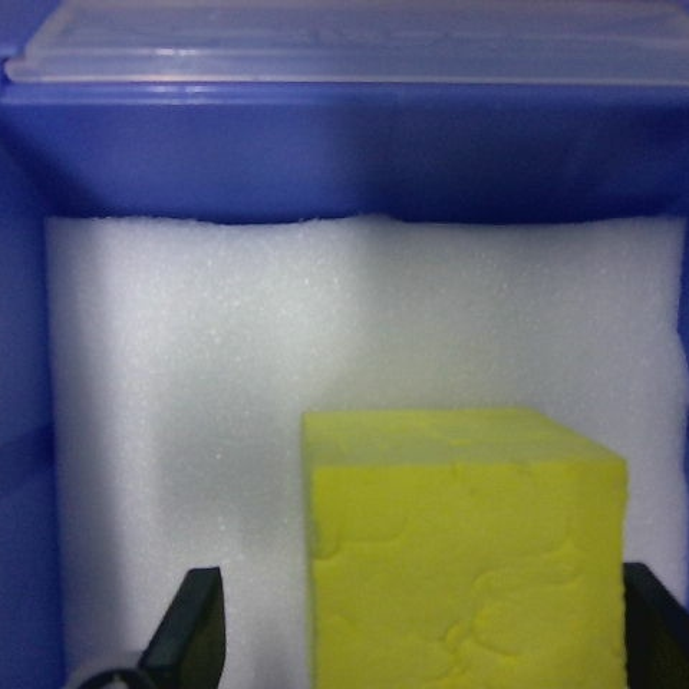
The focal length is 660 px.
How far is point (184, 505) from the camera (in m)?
0.176
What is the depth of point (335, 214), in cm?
17.9
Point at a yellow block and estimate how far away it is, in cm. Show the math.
Pixel: (465, 530)
Edge pixels: (310, 549), (620, 549)
Apparent size = 620 - 310 = 310 px
Actual size ≈ 5.8 cm
Distance from the camera = focal length · actual size / apparent size = 660 · 5.8 / 310 = 12.3 cm
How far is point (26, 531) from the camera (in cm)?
15.7
